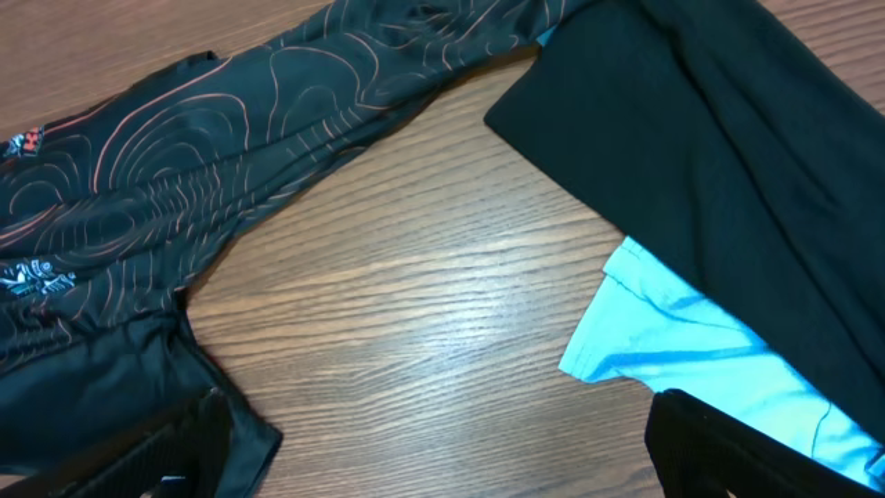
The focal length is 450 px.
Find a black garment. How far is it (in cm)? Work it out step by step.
Location: (678, 111)
Opposite edges: (685, 278), (842, 83)
Size in pixels = √((842 - 685)² + (278 - 83)²) = 250 px
Physical size ≈ 16.0 cm
Depth = focal length · physical size / size in pixels = 450 · 16.0 / 250 = 28.8 cm
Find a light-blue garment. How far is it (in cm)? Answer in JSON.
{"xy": [656, 336], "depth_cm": 28.7}
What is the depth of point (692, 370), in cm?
27.9
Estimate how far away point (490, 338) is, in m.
0.306
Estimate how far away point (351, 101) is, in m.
0.360
